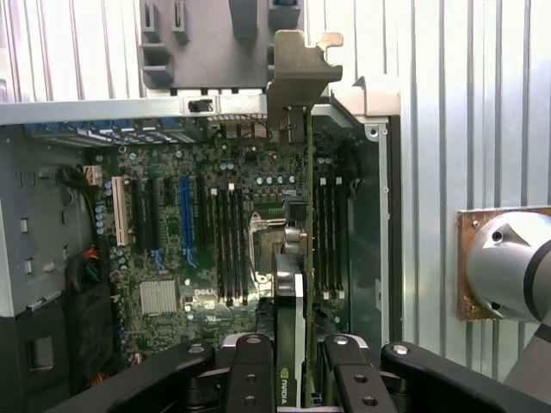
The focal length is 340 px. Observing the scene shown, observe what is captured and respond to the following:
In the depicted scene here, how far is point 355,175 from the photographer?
0.403 meters

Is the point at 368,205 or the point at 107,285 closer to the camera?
the point at 368,205

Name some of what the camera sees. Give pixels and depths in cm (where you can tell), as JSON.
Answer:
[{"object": "gpu", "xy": [302, 215]}, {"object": "motherboard", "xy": [172, 224], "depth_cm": 43.5}]

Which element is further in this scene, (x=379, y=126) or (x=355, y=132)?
(x=355, y=132)

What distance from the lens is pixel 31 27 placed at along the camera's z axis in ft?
1.411

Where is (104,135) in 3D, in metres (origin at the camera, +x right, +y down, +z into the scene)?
(-0.173, -0.076, 0.342)

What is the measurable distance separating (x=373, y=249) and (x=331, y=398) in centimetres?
25.6

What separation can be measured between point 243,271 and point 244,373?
0.360 m

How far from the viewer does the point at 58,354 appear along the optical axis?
319mm

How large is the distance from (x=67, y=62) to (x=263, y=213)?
1.050 ft

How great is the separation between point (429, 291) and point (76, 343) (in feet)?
1.464

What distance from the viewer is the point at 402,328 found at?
304mm

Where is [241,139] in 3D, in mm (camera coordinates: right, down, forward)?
(-42, -89, 426)

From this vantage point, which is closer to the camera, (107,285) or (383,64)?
(107,285)

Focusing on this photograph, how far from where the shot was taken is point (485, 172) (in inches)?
18.44

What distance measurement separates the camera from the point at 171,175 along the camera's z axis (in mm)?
430

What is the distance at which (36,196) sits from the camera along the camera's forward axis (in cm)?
33.0

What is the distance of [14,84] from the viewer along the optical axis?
43.2cm
